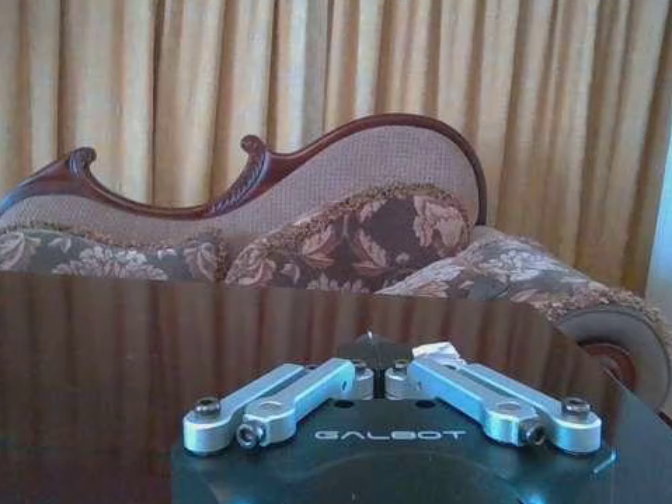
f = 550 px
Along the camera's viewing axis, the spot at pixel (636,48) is 2.34 metres out.
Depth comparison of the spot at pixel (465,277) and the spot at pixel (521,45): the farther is the spot at pixel (521,45).
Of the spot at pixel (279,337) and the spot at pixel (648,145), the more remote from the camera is the spot at pixel (648,145).
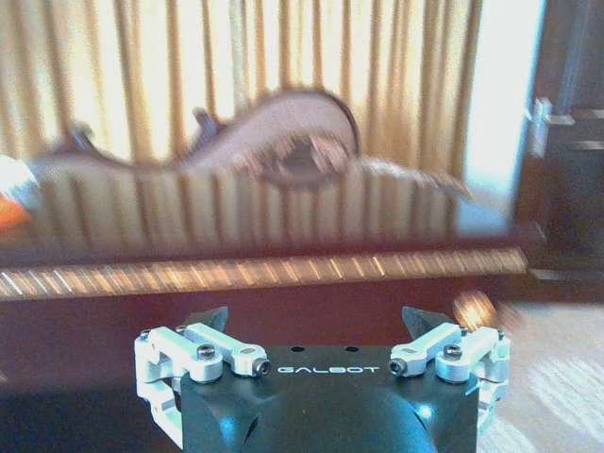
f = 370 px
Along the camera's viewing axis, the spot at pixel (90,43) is 2.13 metres out.
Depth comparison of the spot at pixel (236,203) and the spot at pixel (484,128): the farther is the spot at pixel (484,128).
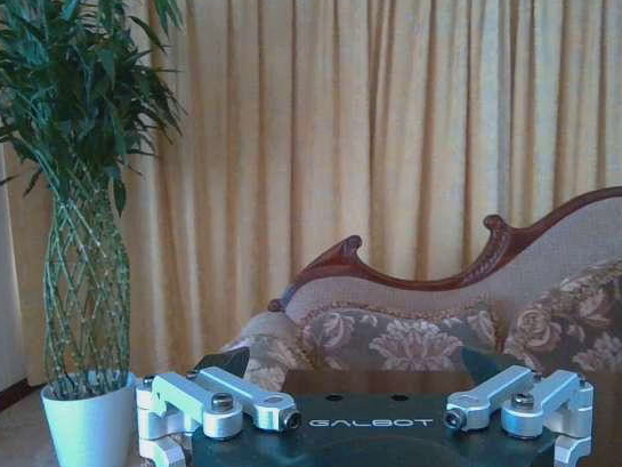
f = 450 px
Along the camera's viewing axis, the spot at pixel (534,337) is 1.45 metres out.
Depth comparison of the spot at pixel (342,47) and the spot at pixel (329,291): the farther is the spot at pixel (342,47).
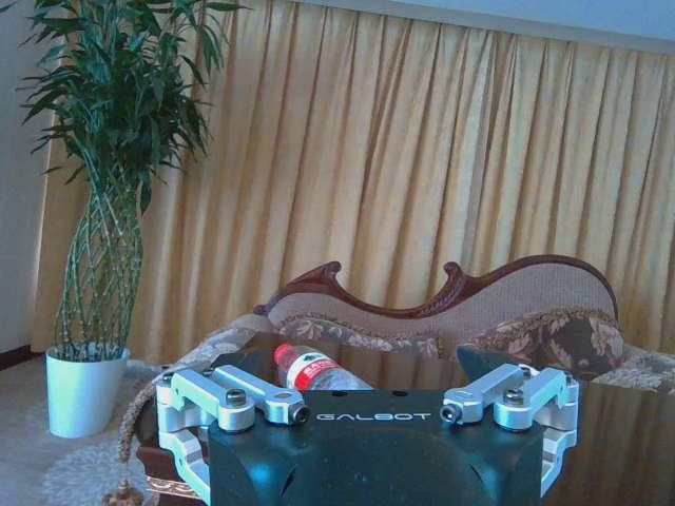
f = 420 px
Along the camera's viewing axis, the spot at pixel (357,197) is 2.45 metres out.
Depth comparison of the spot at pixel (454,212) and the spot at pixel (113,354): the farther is the spot at pixel (454,212).
